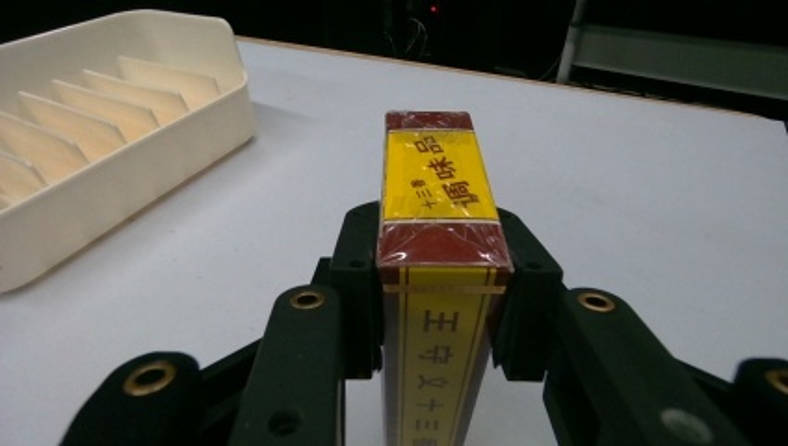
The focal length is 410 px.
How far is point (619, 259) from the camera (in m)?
0.231
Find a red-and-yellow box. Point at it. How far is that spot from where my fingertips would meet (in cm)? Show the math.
Where the fingertips would meet: pixel (425, 246), depth ≈ 11.2 cm
Red-and-yellow box: pixel (445, 264), depth ≈ 7.4 cm
Ahead = object depth − fingertip depth = 7.4 − 11.2 = -3.8 cm
Right of the fingertips ≈ 0.1 cm
Down from the fingertips ≈ 0.1 cm
Straight-line distance = √(ahead² + right² + down²) = √((-3.8)² + 0.1² + 0.1²) = 3.8 cm
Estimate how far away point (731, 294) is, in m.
0.210
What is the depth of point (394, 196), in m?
0.089
